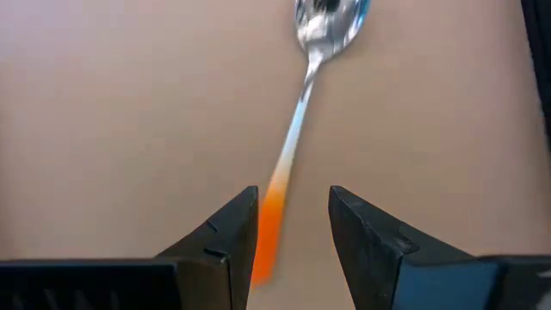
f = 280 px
Input: If the jaws kept going straight ahead, would they pass within 1.1 centimetres of the spoon at column 300, row 112? (yes/no)
Output: no
Input: If we only count the gripper's forward direction, how far is the spoon at column 300, row 112 from the fingertips (cm)? Use a full sentence.
Output: The forward offset of the spoon at column 300, row 112 from the gripper's fingertips along the gripper's axis is 6.3 centimetres.
